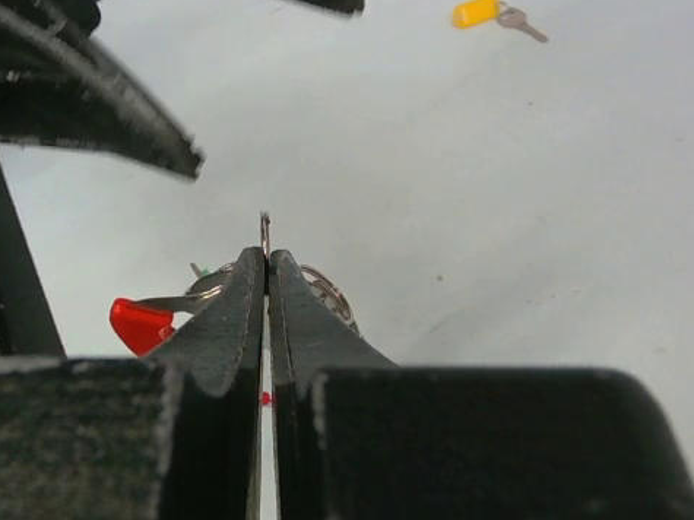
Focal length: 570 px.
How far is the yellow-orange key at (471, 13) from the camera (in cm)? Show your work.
Physical size ≈ 4.8 cm
Opposite edges: (453, 19), (500, 4)
Apparent size = √((500 - 453)² + (19 - 4)²) = 49 px
Distance from the camera = focal length × physical size / apparent size = 570 × 4.8 / 49 = 55.8 cm
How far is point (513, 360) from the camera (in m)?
0.350
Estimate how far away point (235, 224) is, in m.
0.444
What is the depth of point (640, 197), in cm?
40.1
